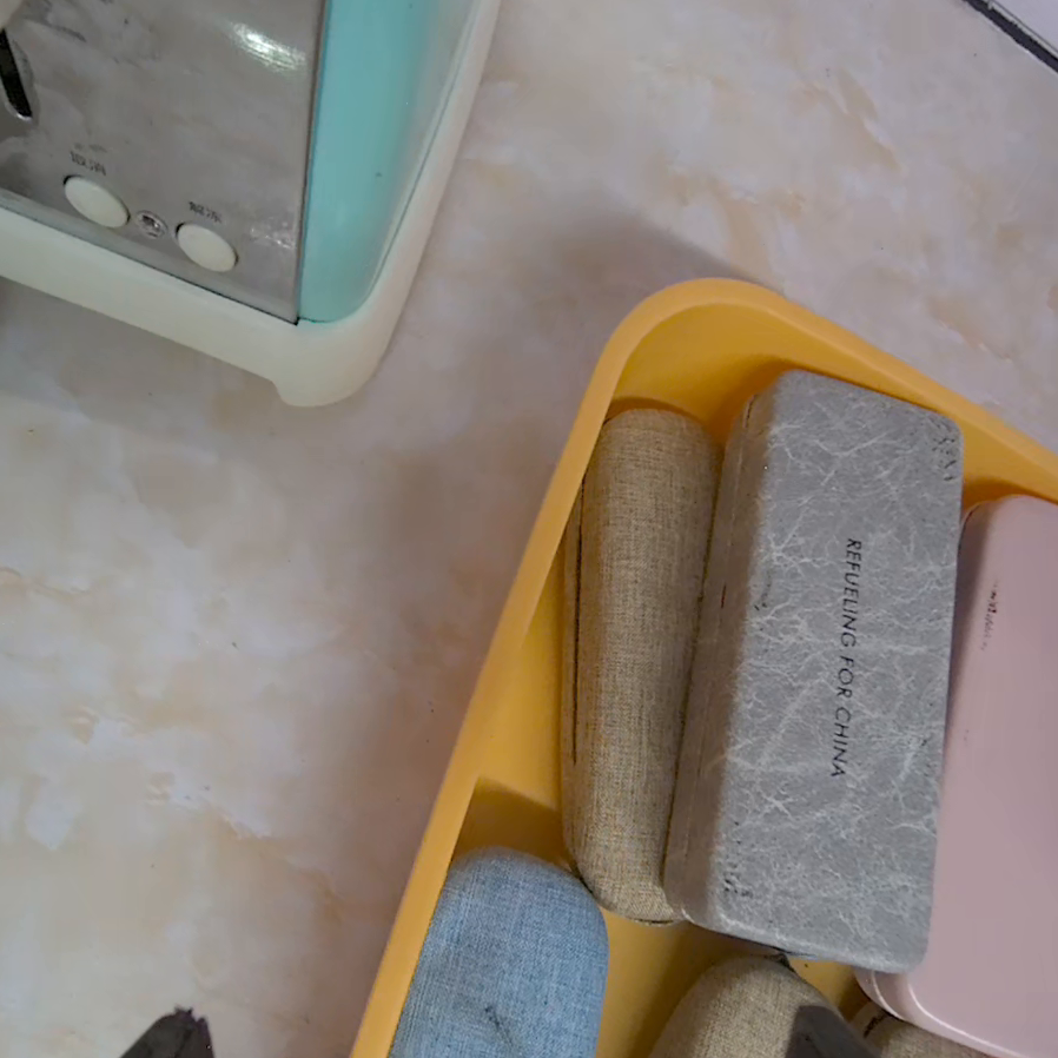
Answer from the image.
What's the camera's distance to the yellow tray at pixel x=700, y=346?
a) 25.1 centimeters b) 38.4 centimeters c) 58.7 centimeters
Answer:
a)
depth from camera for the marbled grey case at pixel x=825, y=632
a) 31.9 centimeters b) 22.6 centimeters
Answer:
b)
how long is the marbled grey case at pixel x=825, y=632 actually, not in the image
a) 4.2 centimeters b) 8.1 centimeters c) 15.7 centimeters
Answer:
c)
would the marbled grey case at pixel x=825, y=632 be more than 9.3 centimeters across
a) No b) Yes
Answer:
a)
